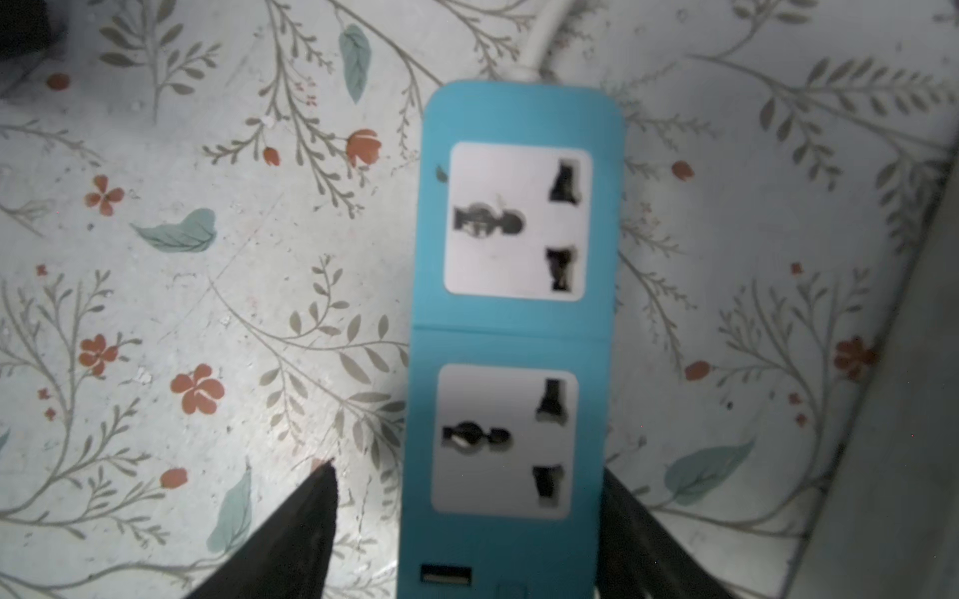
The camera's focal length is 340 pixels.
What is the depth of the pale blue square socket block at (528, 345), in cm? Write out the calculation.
True span ≈ 4.7 cm
Opposite edges: (411, 338), (610, 351)
Span in the image = √((610 − 411)² + (351 − 338)²) = 199 px
Distance from the camera = focal length × true span / span in the image = 340 × 4.7 / 199 = 8.0 cm
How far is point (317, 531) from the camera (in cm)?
7.9
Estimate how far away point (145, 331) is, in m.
0.11
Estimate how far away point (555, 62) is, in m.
0.11
